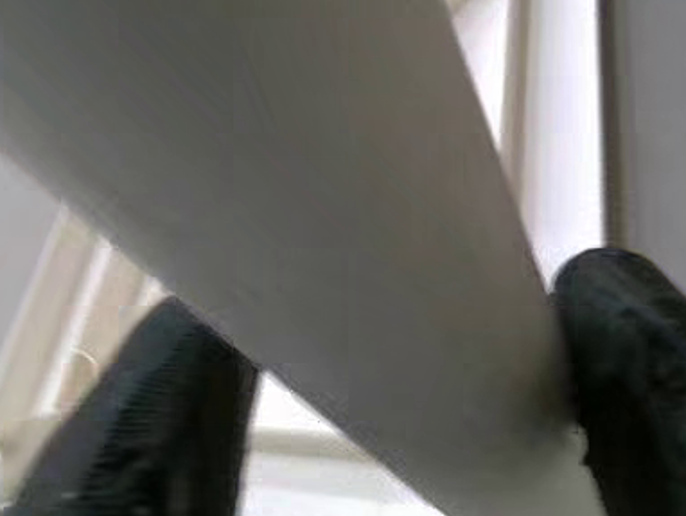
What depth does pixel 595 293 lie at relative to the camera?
3.27 inches

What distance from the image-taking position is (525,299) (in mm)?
80

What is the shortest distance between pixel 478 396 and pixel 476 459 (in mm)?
12

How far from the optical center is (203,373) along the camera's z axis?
0.235ft

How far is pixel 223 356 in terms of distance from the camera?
0.245 feet

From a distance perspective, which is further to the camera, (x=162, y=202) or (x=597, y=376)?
(x=597, y=376)

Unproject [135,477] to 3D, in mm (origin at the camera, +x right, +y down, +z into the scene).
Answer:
(-17, 18, 62)

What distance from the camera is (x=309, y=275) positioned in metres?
0.061

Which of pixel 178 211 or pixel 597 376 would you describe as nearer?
pixel 178 211

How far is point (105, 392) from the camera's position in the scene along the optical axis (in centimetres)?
7.0

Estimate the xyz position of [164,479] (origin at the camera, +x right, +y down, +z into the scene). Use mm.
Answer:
(-15, 19, 63)

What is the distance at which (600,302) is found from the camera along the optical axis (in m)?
0.081

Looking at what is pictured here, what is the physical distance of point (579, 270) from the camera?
3.45 inches

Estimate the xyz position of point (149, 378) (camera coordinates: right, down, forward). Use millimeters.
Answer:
(-18, 11, 70)

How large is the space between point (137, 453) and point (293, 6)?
40 millimetres

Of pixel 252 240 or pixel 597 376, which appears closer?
pixel 252 240

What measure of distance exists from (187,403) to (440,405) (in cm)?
2.7

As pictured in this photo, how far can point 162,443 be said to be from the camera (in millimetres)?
64

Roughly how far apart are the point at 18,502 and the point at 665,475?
0.190 ft

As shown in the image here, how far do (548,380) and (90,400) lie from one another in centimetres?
5.1
